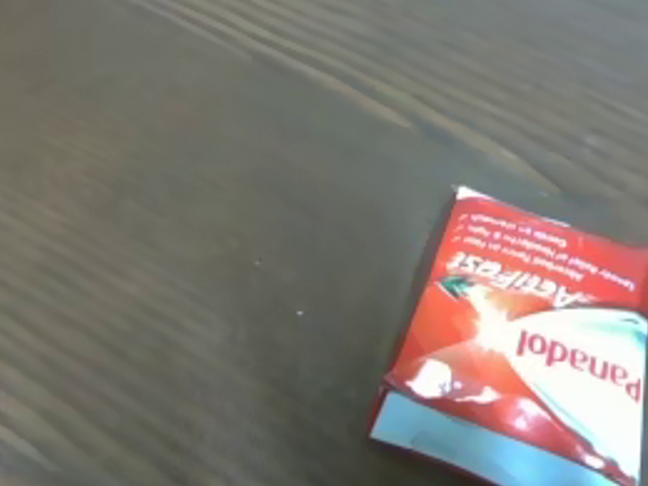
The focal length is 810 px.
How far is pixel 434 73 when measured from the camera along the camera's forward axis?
1.163 ft

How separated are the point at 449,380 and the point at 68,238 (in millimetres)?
136

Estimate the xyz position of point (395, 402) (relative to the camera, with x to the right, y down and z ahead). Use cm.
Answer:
(2.0, 4.4, 22.6)

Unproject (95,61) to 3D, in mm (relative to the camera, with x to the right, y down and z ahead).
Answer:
(-93, -74, 329)

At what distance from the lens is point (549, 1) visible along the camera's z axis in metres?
0.404

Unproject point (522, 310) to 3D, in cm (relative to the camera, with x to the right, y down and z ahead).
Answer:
(5.8, 1.9, 23.5)

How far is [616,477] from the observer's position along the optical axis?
21.3 centimetres

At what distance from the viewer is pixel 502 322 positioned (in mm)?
232

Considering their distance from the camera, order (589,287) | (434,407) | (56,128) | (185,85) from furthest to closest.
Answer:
(185,85)
(56,128)
(589,287)
(434,407)

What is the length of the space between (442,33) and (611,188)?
4.28 inches

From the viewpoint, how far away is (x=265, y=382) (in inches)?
9.82

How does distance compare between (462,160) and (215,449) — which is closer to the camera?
(215,449)

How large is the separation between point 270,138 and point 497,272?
0.114m

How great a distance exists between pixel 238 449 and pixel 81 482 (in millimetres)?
43

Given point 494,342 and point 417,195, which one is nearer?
point 494,342

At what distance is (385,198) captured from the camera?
304 mm

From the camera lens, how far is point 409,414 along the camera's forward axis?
0.227 meters

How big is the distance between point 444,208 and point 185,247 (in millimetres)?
98

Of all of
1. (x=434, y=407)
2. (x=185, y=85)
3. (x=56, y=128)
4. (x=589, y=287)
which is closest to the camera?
(x=434, y=407)

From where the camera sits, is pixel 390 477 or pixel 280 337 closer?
pixel 390 477

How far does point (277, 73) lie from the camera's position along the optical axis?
0.340 m

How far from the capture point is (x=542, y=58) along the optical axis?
37.2cm

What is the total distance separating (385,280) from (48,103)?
146 mm
